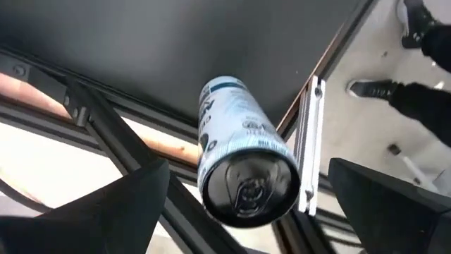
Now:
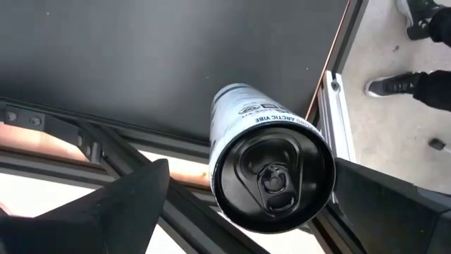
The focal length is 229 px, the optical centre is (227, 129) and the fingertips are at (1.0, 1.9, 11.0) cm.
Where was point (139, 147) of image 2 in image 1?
[122, 113]
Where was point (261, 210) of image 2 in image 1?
[231, 207]
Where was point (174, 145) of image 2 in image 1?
[158, 118]
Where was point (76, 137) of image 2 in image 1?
[63, 96]
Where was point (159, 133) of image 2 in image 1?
[146, 105]
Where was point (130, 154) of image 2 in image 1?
[117, 124]
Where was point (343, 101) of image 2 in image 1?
[321, 107]
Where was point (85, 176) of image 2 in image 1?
[65, 132]
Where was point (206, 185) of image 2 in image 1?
[181, 158]
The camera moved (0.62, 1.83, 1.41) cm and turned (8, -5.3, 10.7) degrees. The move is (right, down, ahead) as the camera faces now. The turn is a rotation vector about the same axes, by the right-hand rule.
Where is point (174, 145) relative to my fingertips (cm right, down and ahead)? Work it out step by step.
Match in image 1: (158, 118)
Lens distortion: small
With the camera's turn undone = (158, 118) rotated by (-8, 5.3, -10.7) degrees = (182, 161)
Parallax in y = 161 − 145 = 16 px
Pixels from centre = 161 − 129 = 32 px
Depth = (focal length × move down − pixels from centre × move ahead) / parallax = (229 × 1.83 − 32 × 1.41) / 16 = (419.07 − 45.12) / 16 = 373.95 / 16 = 23.4 cm
Right of the camera = (x − centre x) × depth / focal length = (174 − 227) × 23.4 / 229 = -5.4 cm
Down from the camera = (y − centre y) × depth / focal length = (145 − 129) × 23.4 / 229 = 1.6 cm
From the fingertips = (right, down, depth) − fingertips = (-5.4, 1.6, 23.4) − (1.0, 1.9, 11.0) = (-6.4, -0.3, 12.4) cm
Would the fingertips close on that exact spot? no
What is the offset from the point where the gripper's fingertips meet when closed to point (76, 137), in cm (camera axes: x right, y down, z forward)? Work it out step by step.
Match in image 1: (63, 96)
Lens distortion: small
With the camera's turn undone = (63, 96) rotated by (-8, 5.3, -10.7) degrees = (93, 156)
Parallax in y = 156 − 137 = 19 px
Pixels from centre = 156 − 129 = 27 px
Depth = (focal length × move down − pixels from centre × move ahead) / parallax = (229 × 1.83 − 27 × 1.41) / 19 = (419.07 − 38.07) / 19 = 381 / 19 = 20.1 cm
Right of the camera = (x − centre x) × depth / focal length = (76 − 227) × 20.1 / 229 = -13.3 cm
Down from the camera = (y − centre y) × depth / focal length = (137 − 129) × 20.1 / 229 = 0.7 cm
From the fingertips = (right, down, depth) − fingertips = (-13.3, 0.7, 20.1) − (1.0, 1.9, 11.0) = (-14.3, -1.2, 9.1) cm
Would the fingertips close on that exact spot? no
